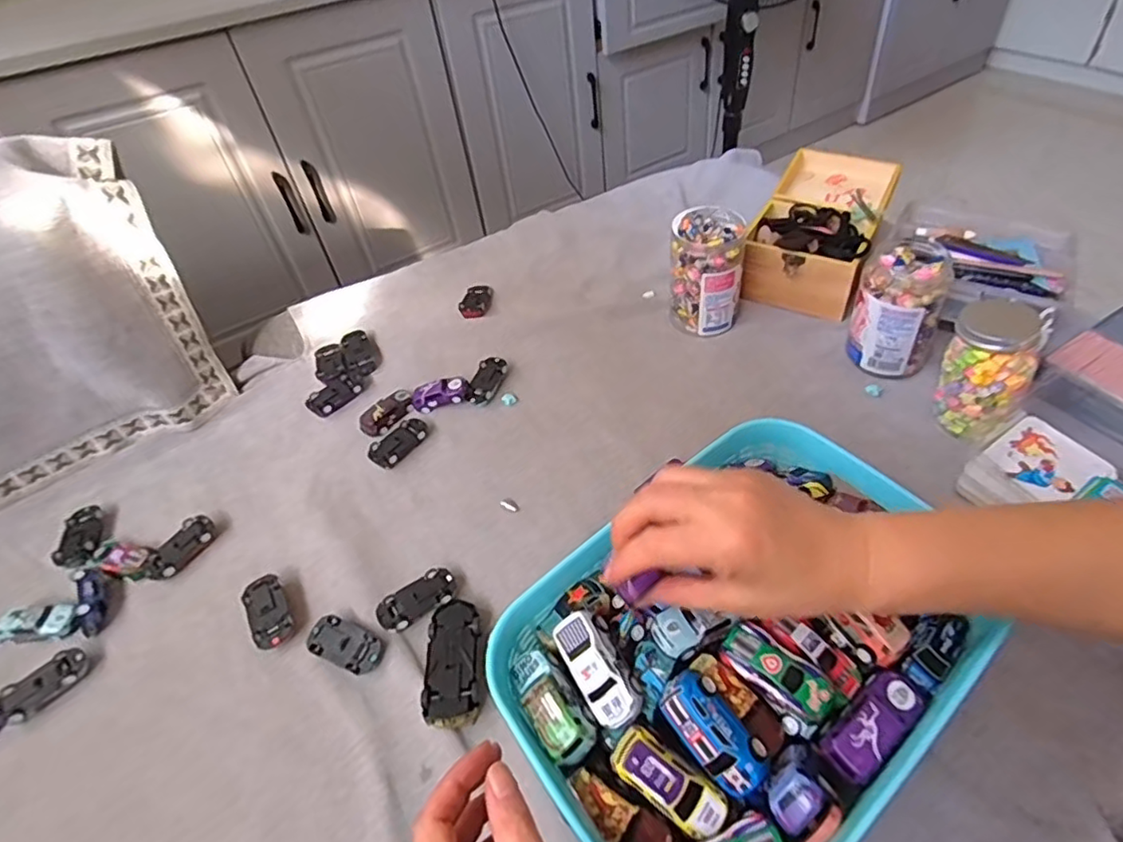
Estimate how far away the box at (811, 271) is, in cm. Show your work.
Edges: (843, 153), (783, 309)
True size ≈ 22.0 cm
Size in the image = √((843 − 783)² + (309 − 153)²) = 167 px
Focal length ≈ 610 px
Distance from the camera = focal length × true size ÷ size in the image = 610 × 22.0 ÷ 167 = 80.4 cm
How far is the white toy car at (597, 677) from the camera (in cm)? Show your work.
Edges: (568, 615), (628, 726)
True size ≈ 7.2 cm
Size in the image = √((628 − 568)² + (726 − 615)²) = 126 px
Distance from the camera = focal length × true size ÷ size in the image = 610 × 7.2 ÷ 126 = 34.9 cm
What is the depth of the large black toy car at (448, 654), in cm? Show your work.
Edges: (463, 599), (448, 727)
True size ≈ 10.0 cm
Size in the image = √((463 − 448)² + (727 − 599)²) = 129 px
Distance from the camera = focal length × true size ÷ size in the image = 610 × 10.0 ÷ 129 = 47.3 cm
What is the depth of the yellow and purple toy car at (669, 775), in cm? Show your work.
Edges: (618, 739), (723, 828)
True size ≈ 7.1 cm
Size in the image = √((723 − 618)² + (828 − 739)²) = 138 px
Distance from the camera = focal length × true size ÷ size in the image = 610 × 7.1 ÷ 138 = 31.4 cm
